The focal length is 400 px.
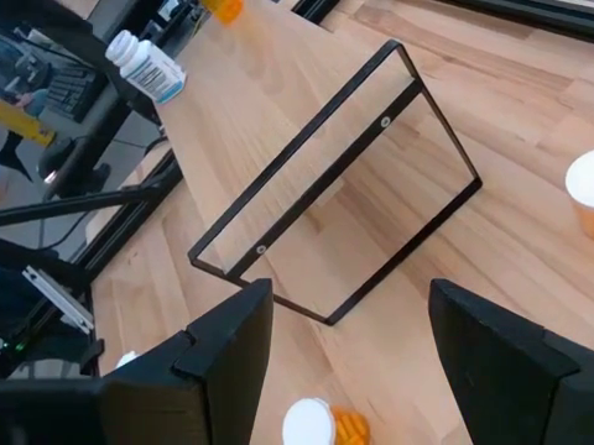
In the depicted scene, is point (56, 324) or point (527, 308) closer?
point (527, 308)

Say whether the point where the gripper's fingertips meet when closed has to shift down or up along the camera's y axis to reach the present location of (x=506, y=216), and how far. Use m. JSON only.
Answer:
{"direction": "up", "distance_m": 0.024}

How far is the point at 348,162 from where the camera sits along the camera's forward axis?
288 mm

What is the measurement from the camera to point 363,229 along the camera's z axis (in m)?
0.432

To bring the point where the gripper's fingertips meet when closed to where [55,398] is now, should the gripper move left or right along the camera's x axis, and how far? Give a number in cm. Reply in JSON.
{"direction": "left", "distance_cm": 3.7}

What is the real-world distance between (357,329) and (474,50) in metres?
0.335

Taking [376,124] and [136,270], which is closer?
[376,124]

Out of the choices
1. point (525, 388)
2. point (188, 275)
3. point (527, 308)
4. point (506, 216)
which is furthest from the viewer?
point (188, 275)

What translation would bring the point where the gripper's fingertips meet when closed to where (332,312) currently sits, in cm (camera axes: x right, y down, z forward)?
(2.0, 7.2, 29.9)

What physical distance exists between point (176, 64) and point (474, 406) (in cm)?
53.6

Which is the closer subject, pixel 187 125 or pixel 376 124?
pixel 376 124

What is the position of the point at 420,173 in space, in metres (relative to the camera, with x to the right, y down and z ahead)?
(0.129, -0.051, 0.416)

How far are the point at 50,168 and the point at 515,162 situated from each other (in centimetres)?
101.9

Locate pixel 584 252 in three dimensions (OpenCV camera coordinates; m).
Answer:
(0.218, 0.023, 0.291)

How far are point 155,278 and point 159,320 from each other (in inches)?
3.16

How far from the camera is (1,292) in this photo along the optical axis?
125.3 centimetres

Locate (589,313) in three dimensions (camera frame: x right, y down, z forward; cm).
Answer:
(20.8, 6.5, 27.3)

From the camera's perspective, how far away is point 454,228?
1.202ft

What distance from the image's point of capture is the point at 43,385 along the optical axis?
0.119 feet

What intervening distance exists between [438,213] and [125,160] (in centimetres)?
77.3

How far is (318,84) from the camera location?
336 mm

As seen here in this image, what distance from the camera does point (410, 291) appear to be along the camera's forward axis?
14.48 inches

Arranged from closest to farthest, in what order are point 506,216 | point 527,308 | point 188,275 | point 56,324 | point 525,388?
point 525,388 < point 527,308 < point 506,216 < point 188,275 < point 56,324

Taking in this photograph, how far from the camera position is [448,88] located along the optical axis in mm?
442

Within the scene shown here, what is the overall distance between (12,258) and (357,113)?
0.672 meters

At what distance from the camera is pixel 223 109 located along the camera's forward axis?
1.386ft

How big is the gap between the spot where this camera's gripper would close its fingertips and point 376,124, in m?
0.196
